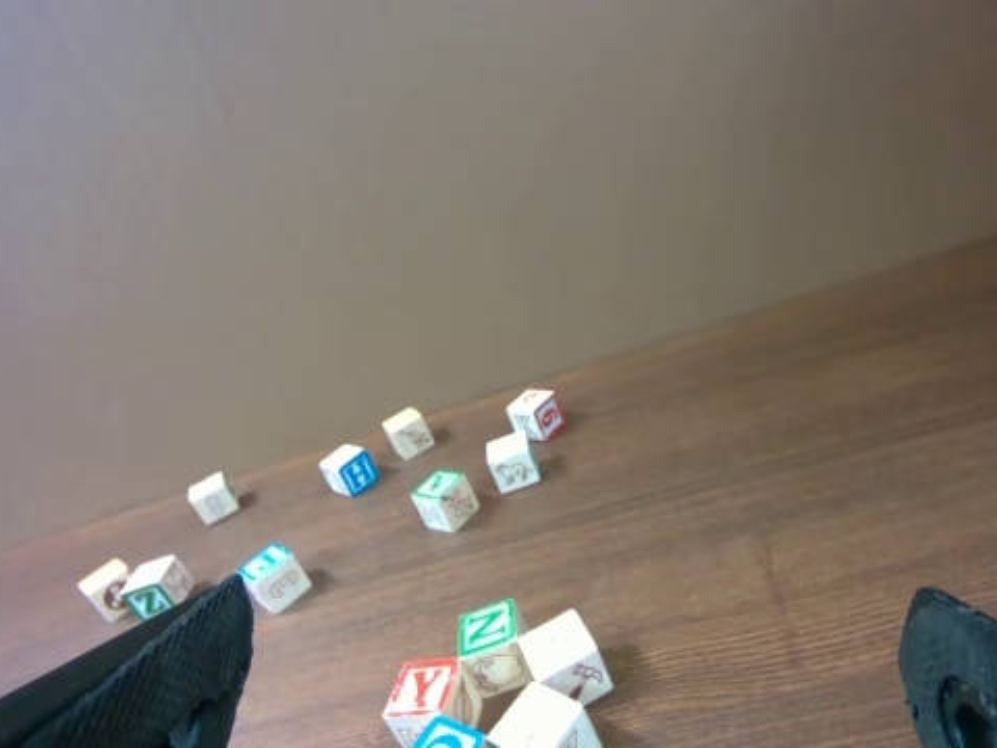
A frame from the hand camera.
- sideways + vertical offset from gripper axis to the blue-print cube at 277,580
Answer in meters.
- Move the gripper 0.198 m to the left and 0.235 m down.
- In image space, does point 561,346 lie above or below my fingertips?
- Point 561,346 appears above the fingertips in the camera image.
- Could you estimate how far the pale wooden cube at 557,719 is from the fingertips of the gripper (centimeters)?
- 20.6 cm in a straight line.
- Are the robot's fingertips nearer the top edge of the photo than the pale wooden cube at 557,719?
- Yes.
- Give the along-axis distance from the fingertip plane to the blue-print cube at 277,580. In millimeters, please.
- Roughly 269 mm ahead of the tips.
